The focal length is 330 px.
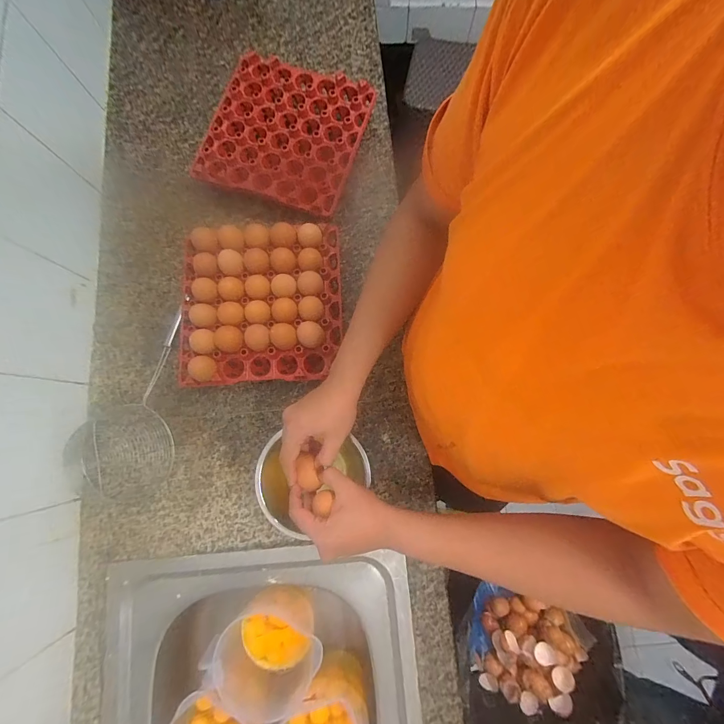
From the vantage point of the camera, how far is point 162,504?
580mm

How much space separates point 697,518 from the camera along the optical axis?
0.182 meters

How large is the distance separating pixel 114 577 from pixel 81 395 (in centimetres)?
31.6

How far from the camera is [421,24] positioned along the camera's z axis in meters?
1.080

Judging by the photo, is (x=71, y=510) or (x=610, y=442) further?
(x=71, y=510)

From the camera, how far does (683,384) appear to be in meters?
0.164

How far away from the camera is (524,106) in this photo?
0.660 ft

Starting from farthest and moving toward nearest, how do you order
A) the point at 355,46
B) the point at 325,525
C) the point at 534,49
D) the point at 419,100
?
the point at 419,100 > the point at 355,46 > the point at 325,525 > the point at 534,49

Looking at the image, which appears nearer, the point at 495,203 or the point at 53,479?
the point at 495,203

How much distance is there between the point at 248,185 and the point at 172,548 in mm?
663

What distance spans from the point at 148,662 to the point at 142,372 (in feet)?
1.578

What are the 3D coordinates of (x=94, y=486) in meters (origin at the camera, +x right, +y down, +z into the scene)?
(-0.469, 0.219, 0.583)

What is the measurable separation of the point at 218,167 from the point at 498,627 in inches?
46.24

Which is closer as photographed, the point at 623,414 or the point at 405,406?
the point at 623,414

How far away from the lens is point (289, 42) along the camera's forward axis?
0.761m

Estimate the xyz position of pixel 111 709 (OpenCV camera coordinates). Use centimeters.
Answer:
(-40.2, 55.7, 53.3)

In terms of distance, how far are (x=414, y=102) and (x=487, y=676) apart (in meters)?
1.564

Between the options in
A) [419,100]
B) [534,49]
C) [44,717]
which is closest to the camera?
[534,49]

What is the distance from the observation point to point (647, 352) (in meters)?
0.172

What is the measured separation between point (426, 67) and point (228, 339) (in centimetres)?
110.9

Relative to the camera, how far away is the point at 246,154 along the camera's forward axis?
2.073 ft

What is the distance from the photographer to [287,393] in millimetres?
609

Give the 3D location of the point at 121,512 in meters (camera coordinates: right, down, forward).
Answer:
(-0.419, 0.261, 0.578)
